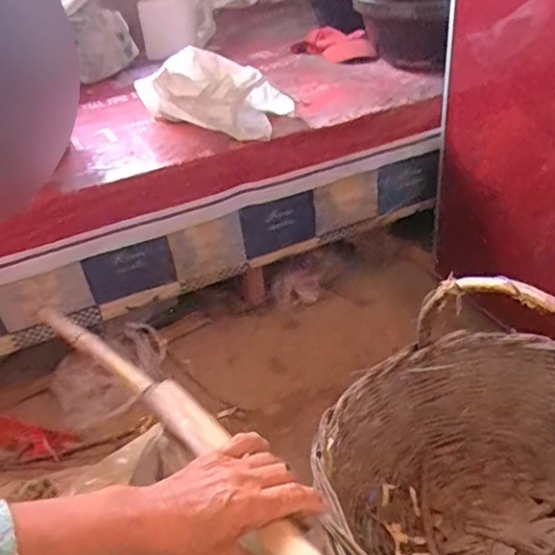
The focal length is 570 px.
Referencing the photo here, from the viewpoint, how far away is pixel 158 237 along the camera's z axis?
3.540 feet

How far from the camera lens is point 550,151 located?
3.327 feet

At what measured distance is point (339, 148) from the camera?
46.56 inches

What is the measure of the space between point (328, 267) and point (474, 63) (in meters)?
0.510

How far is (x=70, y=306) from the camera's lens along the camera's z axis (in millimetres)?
1068

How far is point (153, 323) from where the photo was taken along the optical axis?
118.4 centimetres

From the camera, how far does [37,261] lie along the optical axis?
0.994 m

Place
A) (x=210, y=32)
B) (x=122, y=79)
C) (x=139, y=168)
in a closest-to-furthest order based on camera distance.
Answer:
(x=139, y=168), (x=122, y=79), (x=210, y=32)

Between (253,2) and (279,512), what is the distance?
2.198 metres

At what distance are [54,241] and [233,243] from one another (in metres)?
0.351

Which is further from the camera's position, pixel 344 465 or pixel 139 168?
pixel 139 168

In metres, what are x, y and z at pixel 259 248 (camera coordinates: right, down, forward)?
(-0.038, -0.062, 1.219)

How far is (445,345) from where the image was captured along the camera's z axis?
2.966 ft

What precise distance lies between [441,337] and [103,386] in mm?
649

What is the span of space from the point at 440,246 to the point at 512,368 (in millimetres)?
442

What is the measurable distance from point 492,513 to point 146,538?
2.059ft

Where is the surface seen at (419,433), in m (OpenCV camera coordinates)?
(0.230, 0.253, 0.931)

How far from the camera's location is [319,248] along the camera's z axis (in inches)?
50.52

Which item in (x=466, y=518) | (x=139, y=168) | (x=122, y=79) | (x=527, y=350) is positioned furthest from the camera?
(x=122, y=79)

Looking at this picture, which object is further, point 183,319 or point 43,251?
point 183,319

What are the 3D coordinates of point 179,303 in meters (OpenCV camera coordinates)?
(-0.205, 0.055, 1.196)

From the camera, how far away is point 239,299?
1259 millimetres

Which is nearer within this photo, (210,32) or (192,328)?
(192,328)
